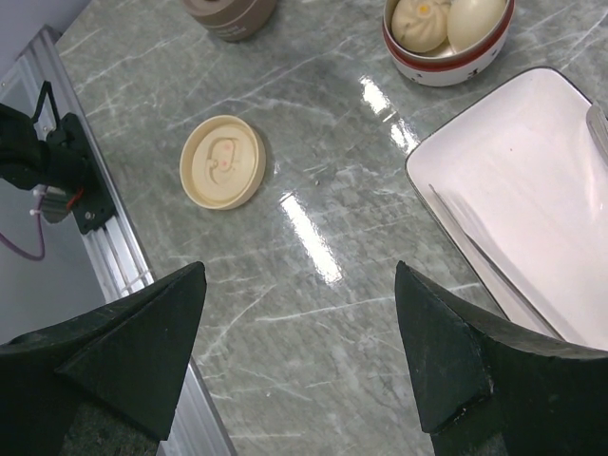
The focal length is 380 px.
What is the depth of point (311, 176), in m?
0.427
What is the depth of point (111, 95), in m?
0.574
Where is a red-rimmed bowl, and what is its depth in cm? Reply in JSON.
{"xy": [442, 66], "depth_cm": 33.8}
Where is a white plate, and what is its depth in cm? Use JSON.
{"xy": [518, 157], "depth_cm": 33.9}
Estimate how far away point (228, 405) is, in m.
0.439
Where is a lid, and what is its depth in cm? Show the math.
Pixel: (222, 163)
Opposite edges: (223, 116), (223, 208)
Size in pixels = 208 - 116 = 92 px
Real size: about 11.7 cm
Distance from the camera = focal length * real size / size in pixels = 380 * 11.7 / 92 = 48.3 cm
